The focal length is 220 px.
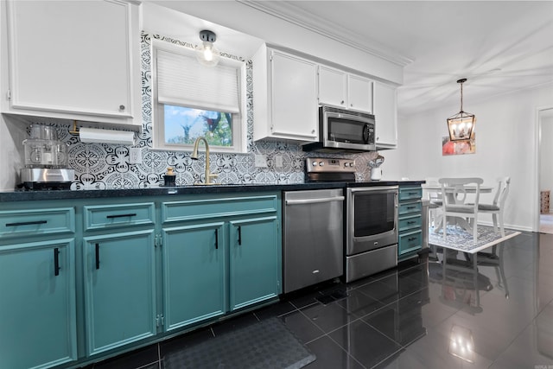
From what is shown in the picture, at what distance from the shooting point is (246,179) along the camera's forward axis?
2.30 meters

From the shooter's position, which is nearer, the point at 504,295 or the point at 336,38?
the point at 504,295

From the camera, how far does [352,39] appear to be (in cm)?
254

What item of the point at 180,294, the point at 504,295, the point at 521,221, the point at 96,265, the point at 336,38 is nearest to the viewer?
the point at 96,265

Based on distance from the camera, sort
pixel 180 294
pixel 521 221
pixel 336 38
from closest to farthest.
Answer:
pixel 180 294 → pixel 336 38 → pixel 521 221

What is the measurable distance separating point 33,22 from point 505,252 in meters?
5.09

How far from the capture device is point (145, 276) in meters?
1.31

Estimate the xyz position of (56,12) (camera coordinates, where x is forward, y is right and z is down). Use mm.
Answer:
(1359, -1337, -1045)

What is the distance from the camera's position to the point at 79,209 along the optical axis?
116 cm

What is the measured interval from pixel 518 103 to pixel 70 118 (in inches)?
262

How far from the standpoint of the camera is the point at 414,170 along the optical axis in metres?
6.02

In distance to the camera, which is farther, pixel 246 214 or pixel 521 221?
pixel 521 221

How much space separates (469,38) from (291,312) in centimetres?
359

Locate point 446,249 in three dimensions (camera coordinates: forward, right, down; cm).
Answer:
(311, 236, 90)

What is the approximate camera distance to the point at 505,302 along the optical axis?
180 cm

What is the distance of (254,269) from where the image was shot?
1.67 meters

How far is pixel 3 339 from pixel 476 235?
4.89m

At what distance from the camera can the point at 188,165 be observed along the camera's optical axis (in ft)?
6.66

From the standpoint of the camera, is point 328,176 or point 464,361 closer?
point 464,361

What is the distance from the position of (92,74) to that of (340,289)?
2537mm

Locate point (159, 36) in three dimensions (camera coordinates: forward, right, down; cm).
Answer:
(197, -103, -130)

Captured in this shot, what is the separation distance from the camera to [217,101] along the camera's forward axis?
2250mm

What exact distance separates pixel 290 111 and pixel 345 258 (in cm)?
154
